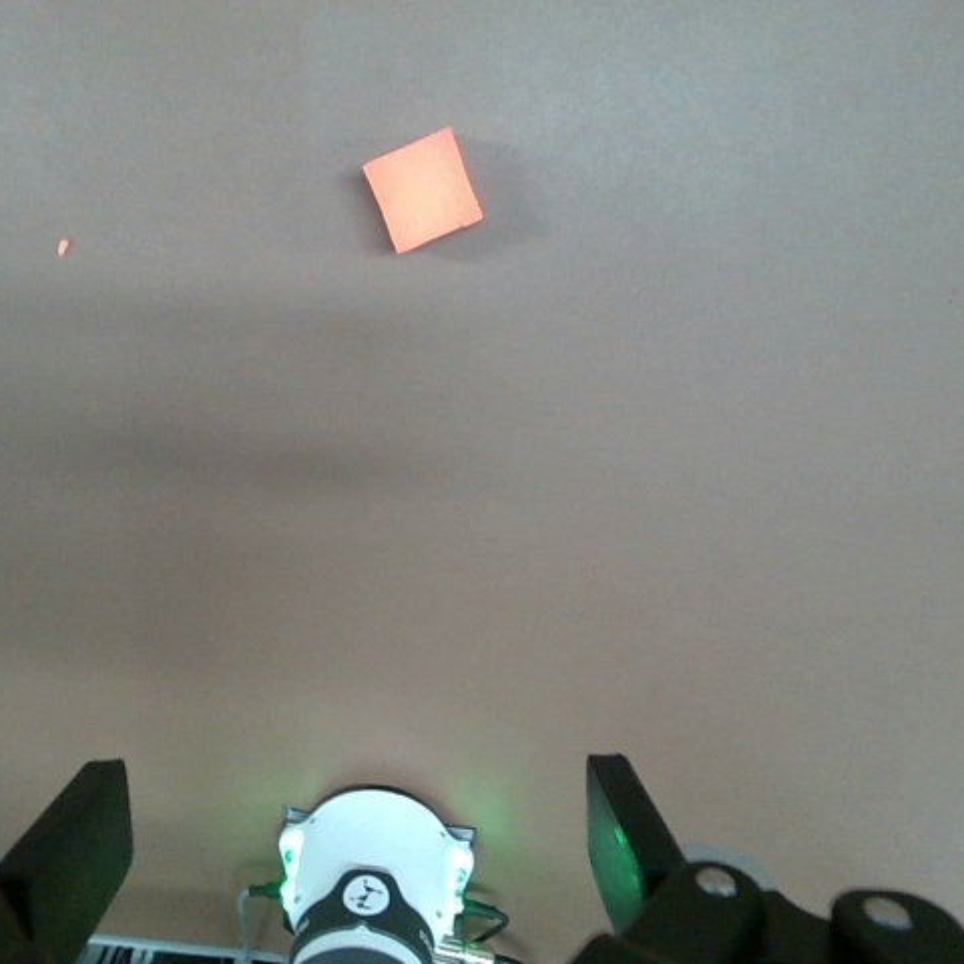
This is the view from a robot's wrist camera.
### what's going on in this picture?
a robot gripper's dark fingers are over a plain greyish surface with an orange block and a tiny orange bit on it, and a white device with green lights sits at the bottom.

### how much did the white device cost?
can't tell from the photo

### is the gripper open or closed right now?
it's open, with a wide gap between its fingers.

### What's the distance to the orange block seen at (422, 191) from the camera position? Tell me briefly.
Depth: 507 millimeters.

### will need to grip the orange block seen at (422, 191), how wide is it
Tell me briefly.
About 63 millimeters, judging by the image.

